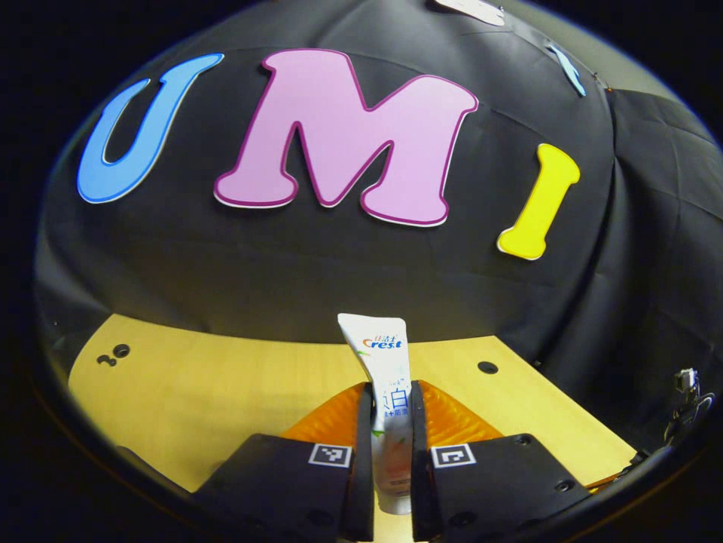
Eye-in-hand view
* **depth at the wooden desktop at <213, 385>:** 32.1cm
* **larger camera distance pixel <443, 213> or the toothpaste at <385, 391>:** pixel <443, 213>
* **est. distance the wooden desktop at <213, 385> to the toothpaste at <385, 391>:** 37.8cm
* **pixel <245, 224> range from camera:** 33.6cm
